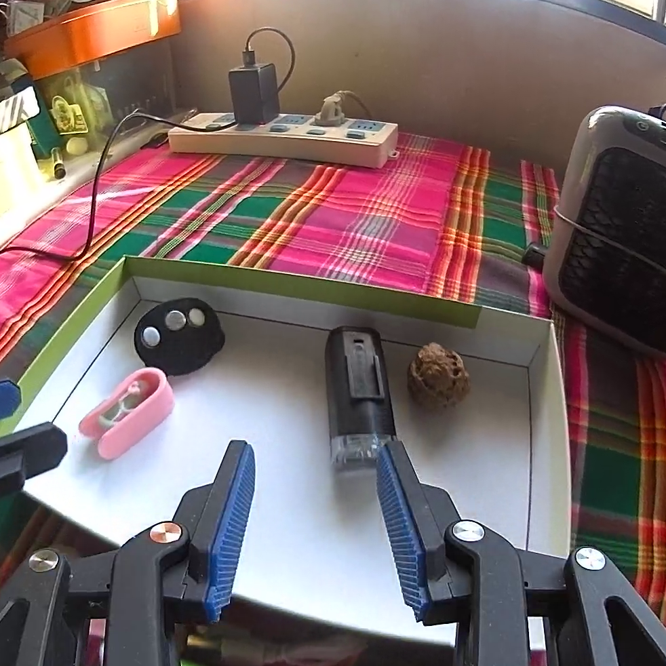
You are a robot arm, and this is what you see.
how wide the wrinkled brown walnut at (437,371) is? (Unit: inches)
1.0 inches
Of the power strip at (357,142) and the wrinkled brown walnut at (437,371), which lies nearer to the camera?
The wrinkled brown walnut
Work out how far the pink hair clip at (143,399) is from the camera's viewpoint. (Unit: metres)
0.188 metres
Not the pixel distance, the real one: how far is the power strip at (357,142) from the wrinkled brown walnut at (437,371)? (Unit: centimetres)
27.2 centimetres
